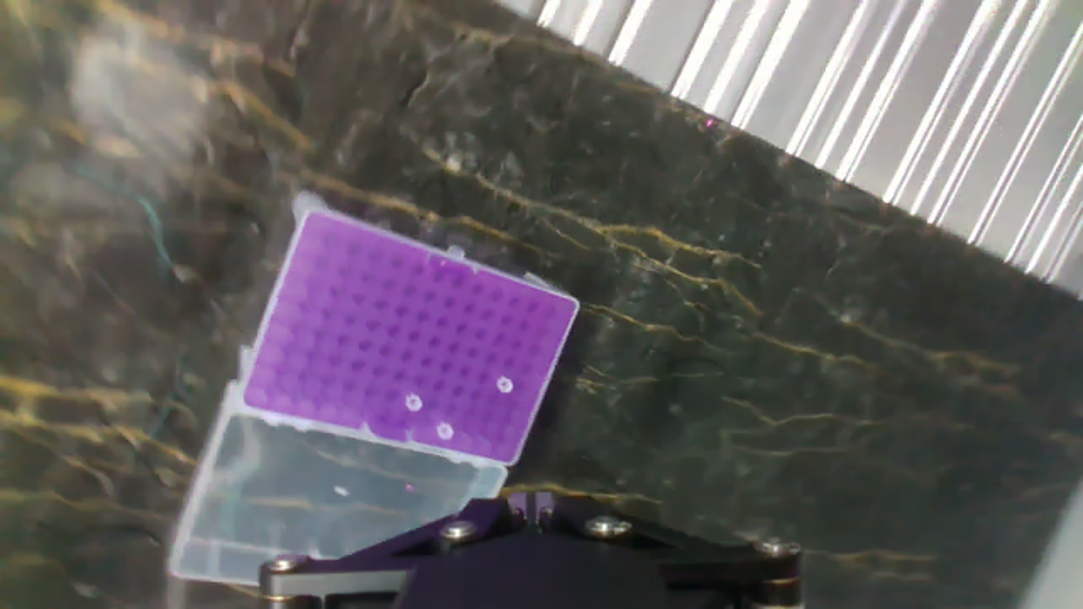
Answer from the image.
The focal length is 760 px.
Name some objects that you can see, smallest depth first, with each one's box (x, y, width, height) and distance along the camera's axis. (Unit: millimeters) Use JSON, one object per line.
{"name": "purple PCR tube rack", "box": [244, 208, 335, 256], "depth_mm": 299}
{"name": "corrugated metal panel", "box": [504, 0, 579, 291], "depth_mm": 442}

